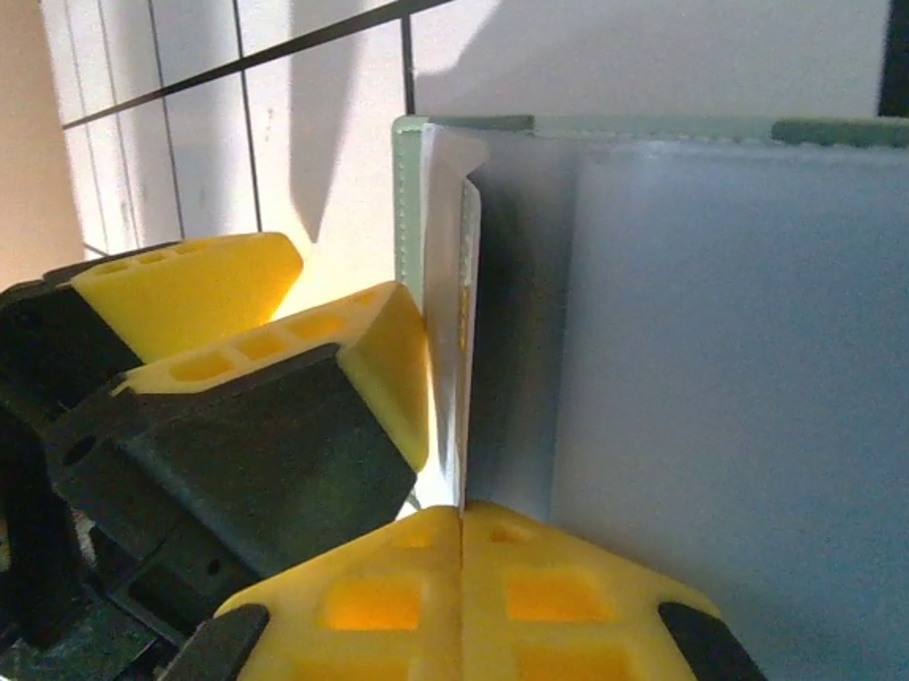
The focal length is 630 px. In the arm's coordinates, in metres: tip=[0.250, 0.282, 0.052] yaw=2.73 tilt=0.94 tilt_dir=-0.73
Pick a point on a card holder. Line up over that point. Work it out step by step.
Card holder: pixel (746, 398)
Where the gripper would land: (595, 476)
Gap right in the image ≈ 0.026 m
Gap up in the image ≈ 0.021 m
Image right, in the arm's axes = (cos(yaw), sin(yaw)) = (cos(2.73), sin(2.73)) = (-0.916, 0.400)
Image up, in the arm's axes = (-sin(yaw), cos(yaw)) = (-0.400, -0.916)
Move = gap right · image right + gap up · image up = 0.026 · (-0.916, 0.400) + 0.021 · (-0.400, -0.916) = (-0.032, -0.009) m
New position = tip + move = (0.250, 0.282) + (-0.032, -0.009) = (0.218, 0.273) m
Distance to move = √((-0.032)² + (-0.009)²) = 0.033 m
Lined up already (within 0.02 m)? 0.033 ≥ 0.02, so no
